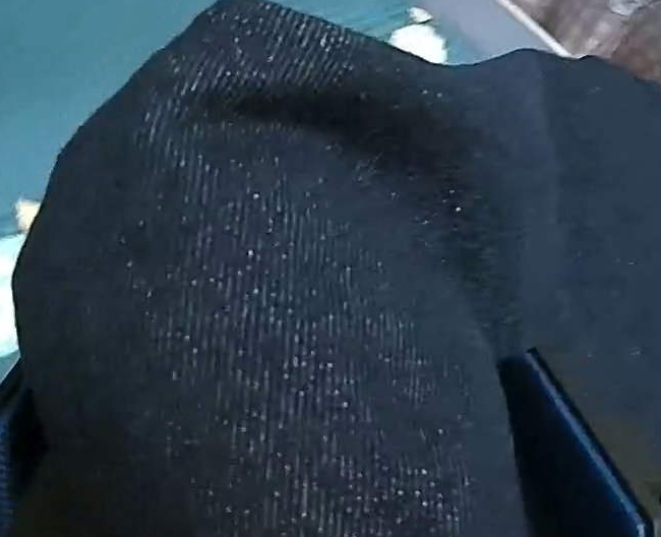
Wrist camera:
the spot at x=614, y=35 depth beyond the spot at x=78, y=61: 12.9 cm
distance from camera to the spot at x=17, y=166: 39.8 cm
point-to-point distance the spot at x=17, y=166–the spot at x=568, y=49: 56.7 cm
the spot at x=426, y=26 depth from viewpoint: 67.5 cm
the spot at x=568, y=49 distance from viewpoint: 63.0 cm
camera range to the spot at x=509, y=21: 63.5 cm
camera-to-spot at x=654, y=46 distance: 58.6 cm
